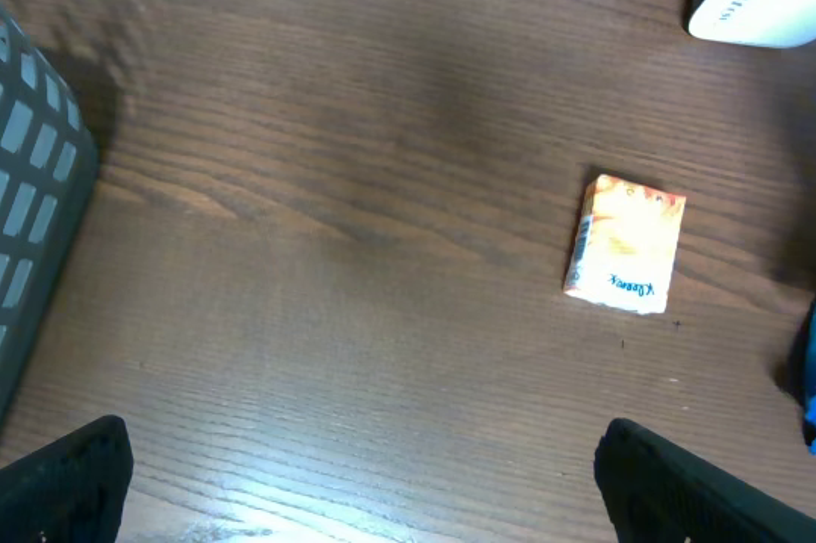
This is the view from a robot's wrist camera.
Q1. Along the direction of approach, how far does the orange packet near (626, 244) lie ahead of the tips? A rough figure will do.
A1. 20 centimeters

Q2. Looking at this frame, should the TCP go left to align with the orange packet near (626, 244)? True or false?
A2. false

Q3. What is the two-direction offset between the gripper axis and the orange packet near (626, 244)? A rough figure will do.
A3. 16 centimeters right, then 4 centimeters down

